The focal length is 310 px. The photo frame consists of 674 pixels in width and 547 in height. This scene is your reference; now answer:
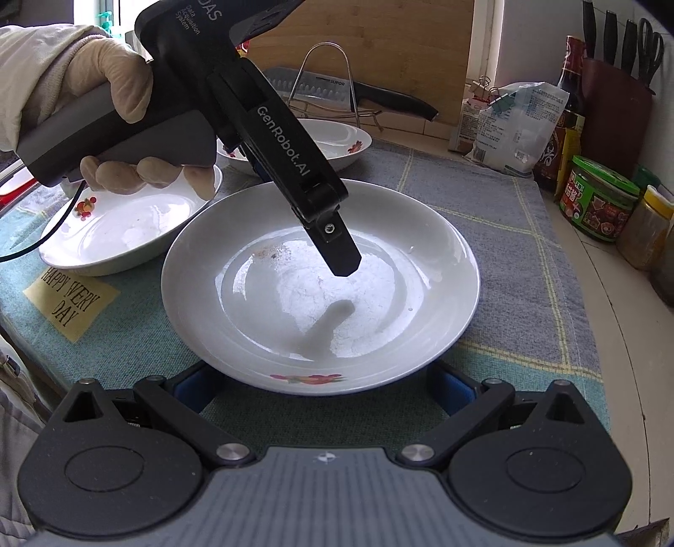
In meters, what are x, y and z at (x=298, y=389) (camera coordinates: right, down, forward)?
(-0.009, 0.034, 0.100)

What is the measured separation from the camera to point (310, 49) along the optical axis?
0.372m

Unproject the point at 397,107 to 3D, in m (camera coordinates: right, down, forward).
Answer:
(0.097, -0.249, 0.370)

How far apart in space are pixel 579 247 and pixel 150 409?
1.236 ft

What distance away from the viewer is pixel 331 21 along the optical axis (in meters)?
0.352

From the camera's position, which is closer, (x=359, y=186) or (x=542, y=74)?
(x=359, y=186)

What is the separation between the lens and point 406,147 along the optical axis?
1.286 feet

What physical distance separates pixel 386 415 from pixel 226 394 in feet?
0.252

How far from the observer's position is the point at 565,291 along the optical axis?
19.6 cm

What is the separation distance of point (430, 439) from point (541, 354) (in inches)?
5.76

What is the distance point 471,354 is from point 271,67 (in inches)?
19.33

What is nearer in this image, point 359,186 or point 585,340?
point 585,340

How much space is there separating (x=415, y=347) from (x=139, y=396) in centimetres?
11.0

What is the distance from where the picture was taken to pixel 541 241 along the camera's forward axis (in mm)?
245

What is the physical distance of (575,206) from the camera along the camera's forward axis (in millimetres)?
276

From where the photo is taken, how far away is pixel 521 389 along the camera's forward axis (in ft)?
0.462

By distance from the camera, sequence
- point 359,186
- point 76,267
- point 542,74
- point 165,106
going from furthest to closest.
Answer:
point 542,74, point 359,186, point 76,267, point 165,106

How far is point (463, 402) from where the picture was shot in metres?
0.092

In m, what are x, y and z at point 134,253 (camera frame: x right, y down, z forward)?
(-0.124, -0.022, 0.174)

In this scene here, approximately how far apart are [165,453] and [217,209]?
18.4cm

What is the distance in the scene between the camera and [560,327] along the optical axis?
0.171 metres

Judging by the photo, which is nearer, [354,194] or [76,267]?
[76,267]

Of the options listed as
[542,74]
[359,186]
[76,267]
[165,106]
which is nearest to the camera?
[165,106]
